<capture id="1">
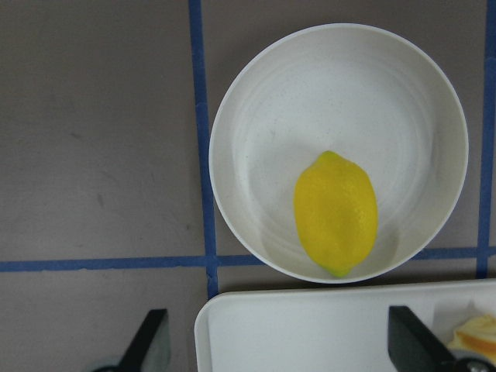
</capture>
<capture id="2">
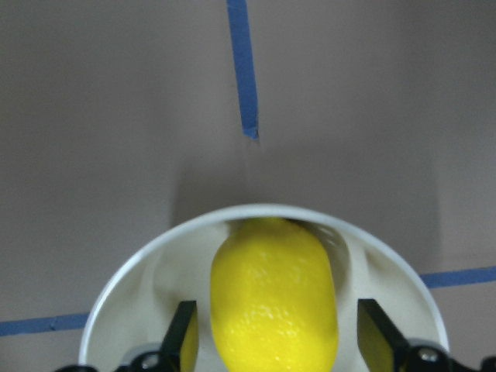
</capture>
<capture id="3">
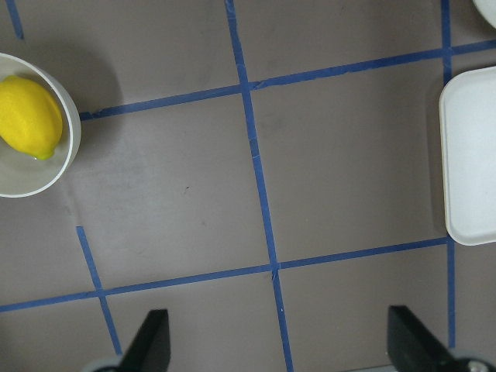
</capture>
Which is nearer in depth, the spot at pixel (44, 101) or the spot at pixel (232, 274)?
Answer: the spot at pixel (44, 101)
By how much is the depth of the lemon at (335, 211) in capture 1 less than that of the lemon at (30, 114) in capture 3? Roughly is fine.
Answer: 5 inches
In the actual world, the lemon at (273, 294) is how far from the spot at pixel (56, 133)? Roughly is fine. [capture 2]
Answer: 6 inches
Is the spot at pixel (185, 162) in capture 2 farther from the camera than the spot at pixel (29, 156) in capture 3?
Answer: no
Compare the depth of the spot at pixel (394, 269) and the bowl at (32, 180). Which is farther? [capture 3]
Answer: the spot at pixel (394, 269)
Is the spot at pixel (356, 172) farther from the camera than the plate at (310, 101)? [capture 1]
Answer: no
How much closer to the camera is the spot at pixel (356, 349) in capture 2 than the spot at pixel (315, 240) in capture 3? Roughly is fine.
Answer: 10 inches
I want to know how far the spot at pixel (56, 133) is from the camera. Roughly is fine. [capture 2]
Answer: 8 inches
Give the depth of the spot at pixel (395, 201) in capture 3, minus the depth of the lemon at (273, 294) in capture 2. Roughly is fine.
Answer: 12 inches
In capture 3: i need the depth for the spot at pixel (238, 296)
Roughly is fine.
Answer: 20 inches
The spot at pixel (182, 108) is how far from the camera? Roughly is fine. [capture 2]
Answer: 8 inches
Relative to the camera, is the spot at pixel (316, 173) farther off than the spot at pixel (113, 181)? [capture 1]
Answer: no
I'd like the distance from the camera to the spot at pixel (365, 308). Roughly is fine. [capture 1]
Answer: 13 inches
